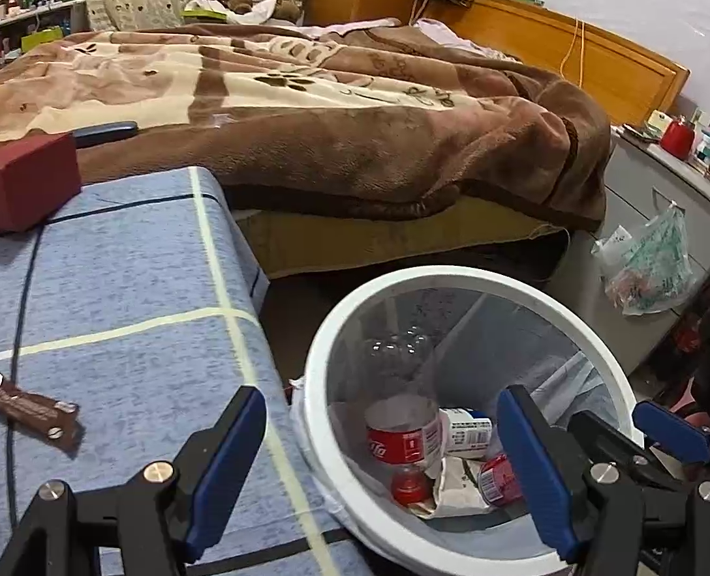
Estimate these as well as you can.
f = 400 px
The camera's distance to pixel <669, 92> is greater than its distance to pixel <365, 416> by 21.3 in.
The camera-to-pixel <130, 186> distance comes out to 13.6 in.
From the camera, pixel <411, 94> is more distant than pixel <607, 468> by 32.1 in.
